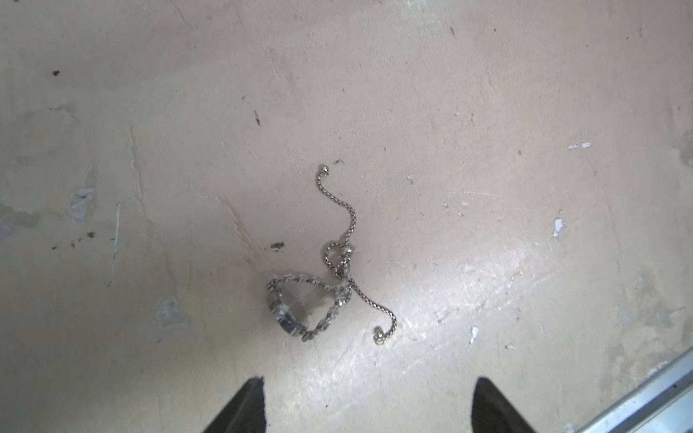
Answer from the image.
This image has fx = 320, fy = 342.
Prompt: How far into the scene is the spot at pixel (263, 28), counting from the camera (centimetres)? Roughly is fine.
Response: 18

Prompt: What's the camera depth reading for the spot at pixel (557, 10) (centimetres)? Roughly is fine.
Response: 19

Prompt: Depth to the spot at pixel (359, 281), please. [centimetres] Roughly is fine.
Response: 18

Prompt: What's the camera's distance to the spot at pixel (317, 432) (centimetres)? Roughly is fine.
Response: 18

